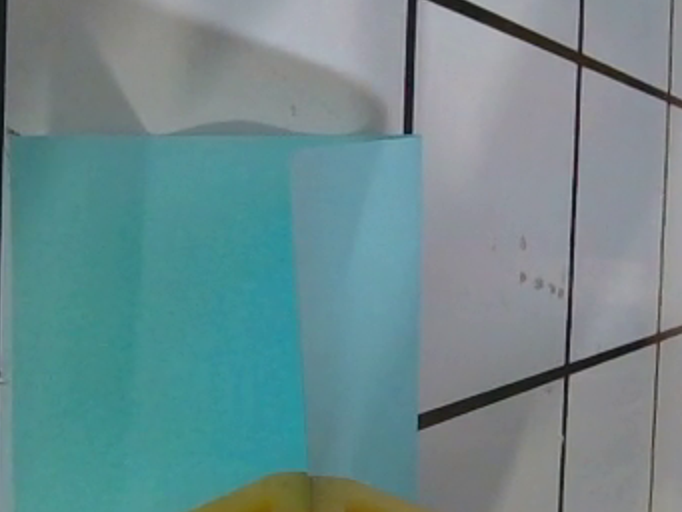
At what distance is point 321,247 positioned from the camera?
139mm

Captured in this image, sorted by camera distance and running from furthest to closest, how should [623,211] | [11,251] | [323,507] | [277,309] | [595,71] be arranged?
[623,211] → [595,71] → [277,309] → [11,251] → [323,507]

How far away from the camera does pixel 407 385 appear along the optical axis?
0.169 m

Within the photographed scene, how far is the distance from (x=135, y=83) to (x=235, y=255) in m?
0.030

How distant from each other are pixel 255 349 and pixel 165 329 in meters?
0.018

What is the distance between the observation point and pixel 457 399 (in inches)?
8.01

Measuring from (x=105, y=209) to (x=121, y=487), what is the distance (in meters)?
0.039

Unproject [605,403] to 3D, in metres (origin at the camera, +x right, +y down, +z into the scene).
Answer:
(0.095, 0.053, 0.294)

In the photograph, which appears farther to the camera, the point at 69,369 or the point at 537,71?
the point at 537,71

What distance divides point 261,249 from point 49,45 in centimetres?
4.4

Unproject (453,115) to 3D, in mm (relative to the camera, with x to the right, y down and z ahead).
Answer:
(27, -34, 193)

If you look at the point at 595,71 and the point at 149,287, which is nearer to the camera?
the point at 149,287

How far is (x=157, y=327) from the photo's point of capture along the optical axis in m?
0.111

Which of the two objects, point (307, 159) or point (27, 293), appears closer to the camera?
point (27, 293)

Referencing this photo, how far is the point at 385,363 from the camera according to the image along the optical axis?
162 millimetres

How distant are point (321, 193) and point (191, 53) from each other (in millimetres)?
33

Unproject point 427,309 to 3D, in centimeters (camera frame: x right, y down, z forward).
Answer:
(2.0, 1.2, 18.9)

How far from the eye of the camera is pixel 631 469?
1.054 ft

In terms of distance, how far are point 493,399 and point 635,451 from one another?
13.5 cm

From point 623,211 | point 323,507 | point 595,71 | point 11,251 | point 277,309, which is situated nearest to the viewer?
point 323,507

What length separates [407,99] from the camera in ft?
0.581

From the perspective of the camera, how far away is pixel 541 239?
0.783 feet

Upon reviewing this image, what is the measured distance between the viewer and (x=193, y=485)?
117 millimetres
